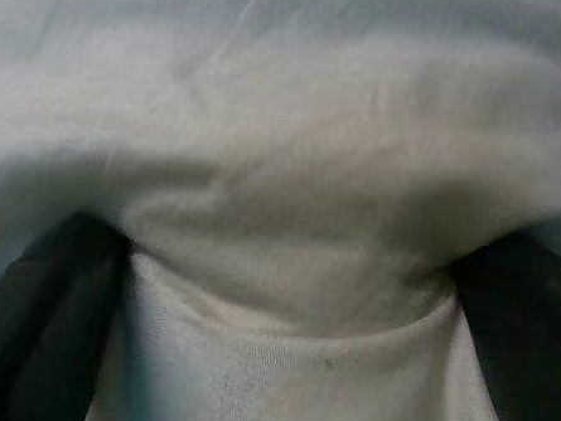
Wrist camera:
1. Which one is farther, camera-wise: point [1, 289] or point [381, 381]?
point [381, 381]
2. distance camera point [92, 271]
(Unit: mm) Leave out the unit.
77
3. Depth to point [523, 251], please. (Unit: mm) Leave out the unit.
85
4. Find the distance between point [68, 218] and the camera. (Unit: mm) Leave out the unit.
85
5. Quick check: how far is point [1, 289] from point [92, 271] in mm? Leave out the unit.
14
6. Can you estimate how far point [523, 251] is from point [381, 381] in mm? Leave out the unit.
31
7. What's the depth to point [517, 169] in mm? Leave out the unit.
88
